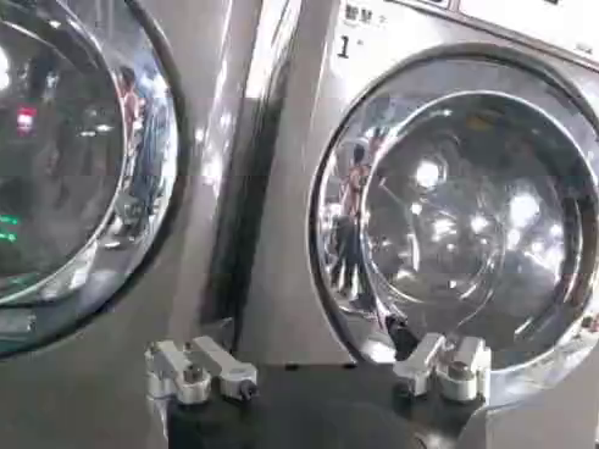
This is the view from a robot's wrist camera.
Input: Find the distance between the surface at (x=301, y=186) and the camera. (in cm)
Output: 63.7 cm
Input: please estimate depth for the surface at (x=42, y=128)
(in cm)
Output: 57.4 cm
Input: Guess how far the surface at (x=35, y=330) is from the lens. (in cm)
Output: 53.1 cm
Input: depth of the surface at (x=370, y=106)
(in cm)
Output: 65.7 cm
